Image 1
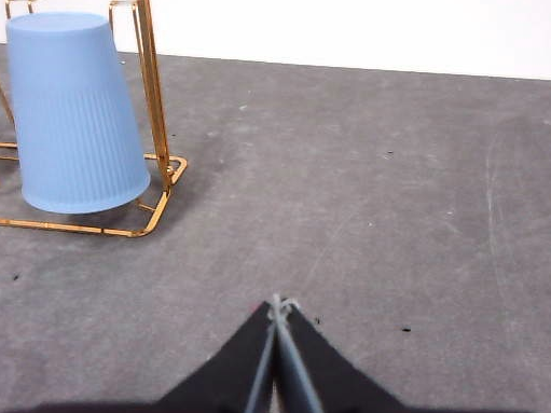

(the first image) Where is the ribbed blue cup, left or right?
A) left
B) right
A) left
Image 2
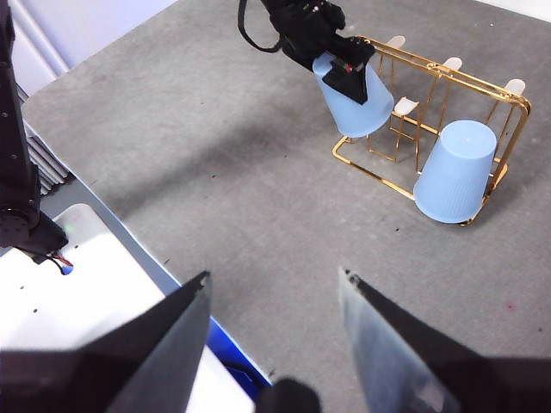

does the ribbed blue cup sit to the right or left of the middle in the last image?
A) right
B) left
A) right
